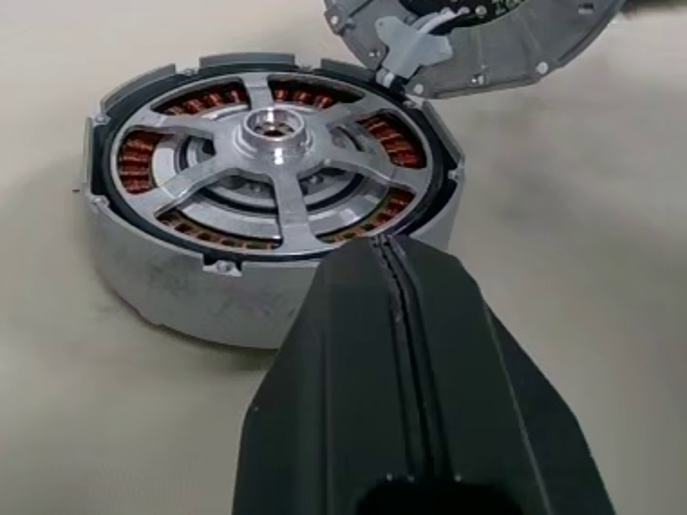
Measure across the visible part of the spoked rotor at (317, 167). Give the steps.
True size: about 8.5 cm
Edges: (115, 146), (433, 180)
Apparent size = sqrt((433 - 115)^2 + (180 - 146)^2) = 320 px
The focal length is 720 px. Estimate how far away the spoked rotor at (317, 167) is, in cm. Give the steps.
Depth = focal length * true size / apparent size = 720 * 8.5 / 320 = 19.1 cm
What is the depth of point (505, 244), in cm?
21.7
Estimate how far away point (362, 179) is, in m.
0.187
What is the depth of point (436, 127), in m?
0.196
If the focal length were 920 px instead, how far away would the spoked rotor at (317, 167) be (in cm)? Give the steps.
Depth = focal length * true size / apparent size = 920 * 8.5 / 320 = 24.4 cm
